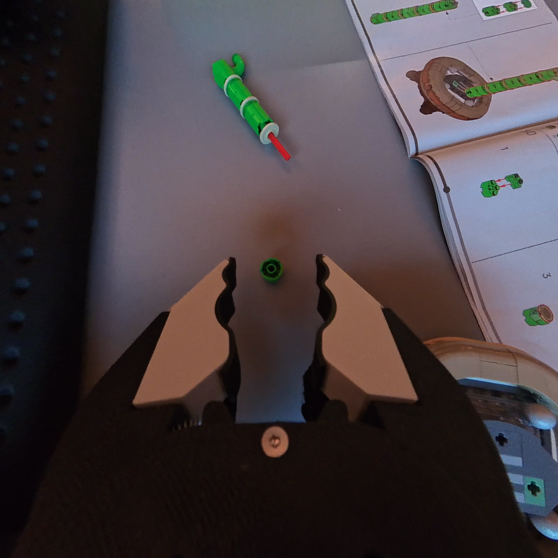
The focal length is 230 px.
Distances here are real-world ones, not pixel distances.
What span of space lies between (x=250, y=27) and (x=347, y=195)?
0.194 metres

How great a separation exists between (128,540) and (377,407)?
2.19 inches

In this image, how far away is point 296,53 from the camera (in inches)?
8.45

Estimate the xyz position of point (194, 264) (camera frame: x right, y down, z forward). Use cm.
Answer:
(-6.3, -1.1, 17.6)

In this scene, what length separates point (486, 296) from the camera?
165 millimetres

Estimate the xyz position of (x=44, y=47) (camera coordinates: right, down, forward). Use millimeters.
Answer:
(-195, -192, 194)

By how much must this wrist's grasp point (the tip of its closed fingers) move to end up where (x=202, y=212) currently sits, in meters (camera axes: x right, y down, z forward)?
(-0.059, -0.039, 0.032)

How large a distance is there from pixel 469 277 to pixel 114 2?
0.410 m

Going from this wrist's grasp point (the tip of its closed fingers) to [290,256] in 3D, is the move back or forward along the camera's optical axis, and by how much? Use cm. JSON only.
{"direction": "forward", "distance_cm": 2.3}

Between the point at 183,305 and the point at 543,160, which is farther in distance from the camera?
the point at 543,160

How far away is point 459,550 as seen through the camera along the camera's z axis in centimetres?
3.7

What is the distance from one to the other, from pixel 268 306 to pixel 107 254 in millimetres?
130

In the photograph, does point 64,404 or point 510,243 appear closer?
point 64,404

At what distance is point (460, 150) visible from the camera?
178 mm

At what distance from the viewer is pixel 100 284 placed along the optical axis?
0.174 metres

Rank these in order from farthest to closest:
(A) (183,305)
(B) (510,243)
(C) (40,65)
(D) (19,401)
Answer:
(C) (40,65) → (B) (510,243) → (D) (19,401) → (A) (183,305)

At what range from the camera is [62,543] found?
0.038m

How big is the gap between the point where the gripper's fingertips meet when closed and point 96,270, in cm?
13.8

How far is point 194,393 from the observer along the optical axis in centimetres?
6.4

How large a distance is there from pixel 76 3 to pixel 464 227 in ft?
1.235

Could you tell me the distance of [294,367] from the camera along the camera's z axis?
0.160 meters

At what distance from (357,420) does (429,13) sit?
0.349 meters

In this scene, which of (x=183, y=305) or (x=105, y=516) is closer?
(x=105, y=516)

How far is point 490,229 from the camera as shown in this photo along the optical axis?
0.557 feet

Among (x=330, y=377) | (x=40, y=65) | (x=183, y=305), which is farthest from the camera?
(x=40, y=65)

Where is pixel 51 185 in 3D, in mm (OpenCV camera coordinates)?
(-164, -67, 169)

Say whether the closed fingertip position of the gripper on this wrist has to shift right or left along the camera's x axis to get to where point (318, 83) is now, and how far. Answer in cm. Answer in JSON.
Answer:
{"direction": "right", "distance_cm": 3.6}
